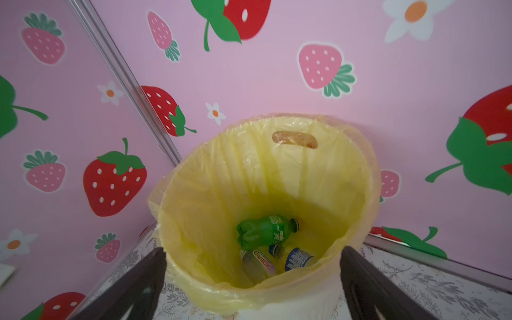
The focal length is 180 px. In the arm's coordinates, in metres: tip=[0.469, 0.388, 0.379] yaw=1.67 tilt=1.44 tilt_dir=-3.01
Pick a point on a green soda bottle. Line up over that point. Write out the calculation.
Green soda bottle: pixel (265, 231)
Where the gripper would land: (273, 309)
Offset right in the picture ≈ -0.029 m
Offset up in the picture ≈ 0.188 m
Picture right, in the arm's axes = (cos(yaw), sin(yaw)) = (cos(1.67), sin(1.67)) = (-0.099, 0.995)
Picture up, in the arm's axes = (-sin(yaw), cos(yaw)) = (-0.995, -0.099)
Move = offset right × picture right + offset up × picture up = -0.029 × (-0.099, 0.995) + 0.188 × (-0.995, -0.099) = (-0.184, -0.047) m
New position = tip + move = (0.469, 0.388) + (-0.184, -0.047) = (0.285, 0.341) m
Distance to move = √((-0.184)² + (-0.047)²) = 0.190 m
Lined up already (within 0.02 m)? 0.190 ≥ 0.02, so no
